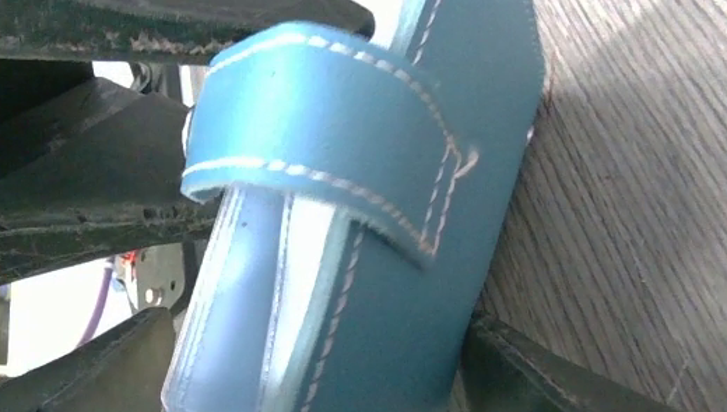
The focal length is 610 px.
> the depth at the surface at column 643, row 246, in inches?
The camera is 5.3 inches from the surface at column 643, row 246.
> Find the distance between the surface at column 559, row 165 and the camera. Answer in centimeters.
Roughly 15.5 centimeters.
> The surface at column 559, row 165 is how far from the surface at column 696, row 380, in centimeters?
Looks like 5.8 centimeters.
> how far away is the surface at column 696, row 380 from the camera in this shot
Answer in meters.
Depth: 0.121 meters.
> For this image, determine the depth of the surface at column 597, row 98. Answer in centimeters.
I'd say 15.0 centimeters.
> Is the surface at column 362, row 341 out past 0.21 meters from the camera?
no
